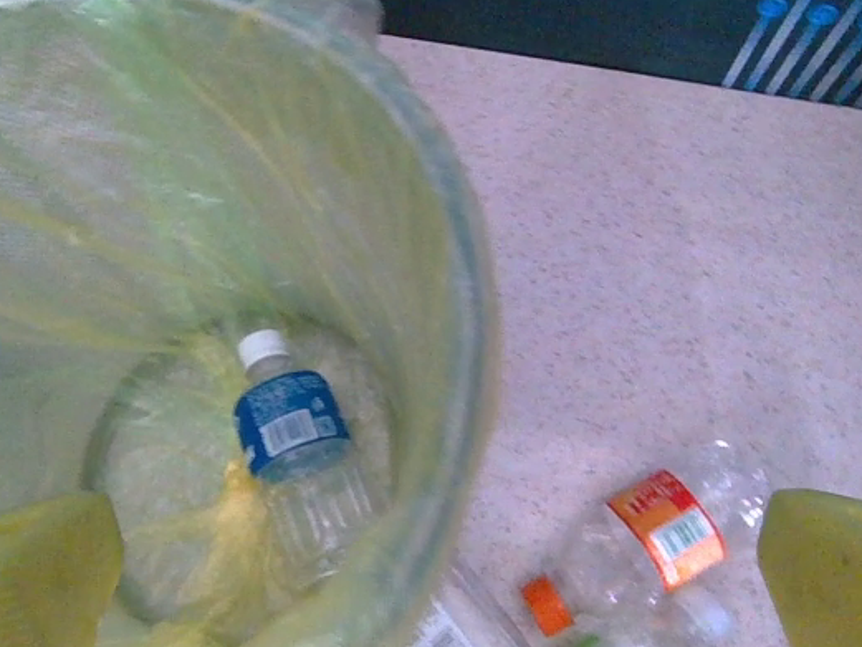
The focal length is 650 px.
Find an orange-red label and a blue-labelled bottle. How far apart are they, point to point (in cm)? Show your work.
Orange-red label: pixel (659, 508), depth ≈ 36.7 cm
Blue-labelled bottle: pixel (301, 457), depth ≈ 37.6 cm
Offset in the image plane ≈ 20.7 cm
Depth offset = 37.6 - 36.7 = 0.9 cm
Straight-line distance = √(offset in the image plane² + depth offset²) = √(20.7² + 0.9²) = 20.7 cm
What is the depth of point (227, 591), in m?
0.39
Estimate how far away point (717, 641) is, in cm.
38.4
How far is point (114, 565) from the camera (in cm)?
9.3
